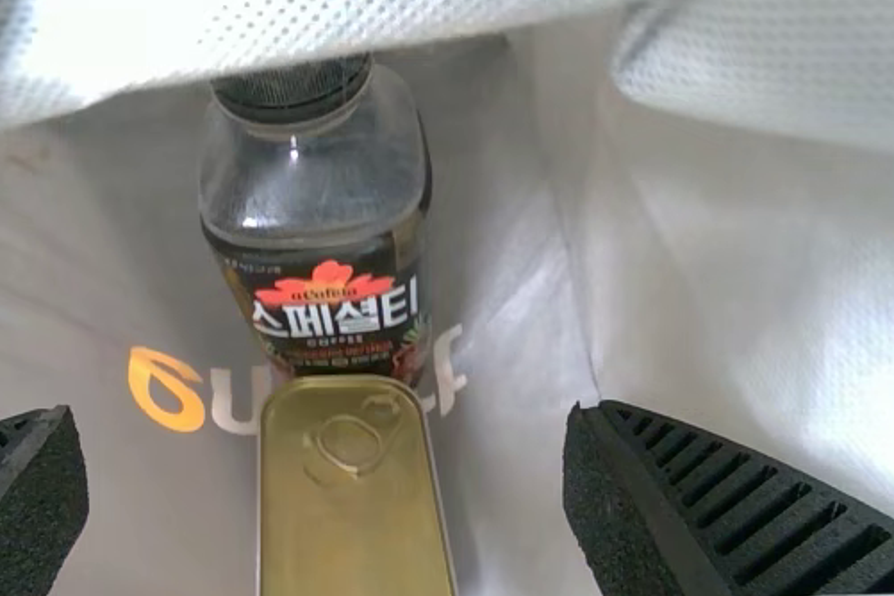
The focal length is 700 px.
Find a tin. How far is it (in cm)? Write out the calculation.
Position in the image: (355, 550)
Opposite edges: (257, 544), (448, 544)
Size in pixels = 448 − 257 = 191 px
Real size ≈ 5.7 cm
Distance from the camera = focal length × real size ÷ size in pixels = 700 × 5.7 ÷ 191 = 20.9 cm
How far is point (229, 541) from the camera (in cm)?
26.6
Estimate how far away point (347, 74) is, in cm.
17.1
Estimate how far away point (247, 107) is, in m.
0.171
